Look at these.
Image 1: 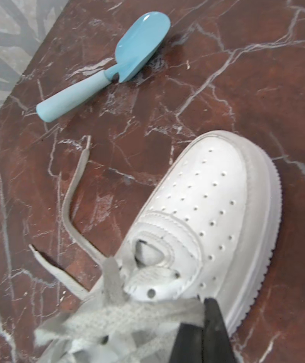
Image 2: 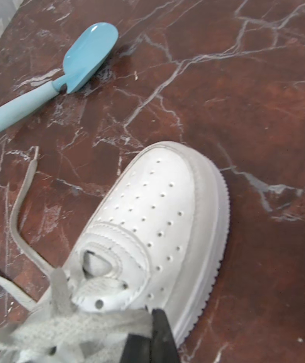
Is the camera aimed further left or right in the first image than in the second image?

left

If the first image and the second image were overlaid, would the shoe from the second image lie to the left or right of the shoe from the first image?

left

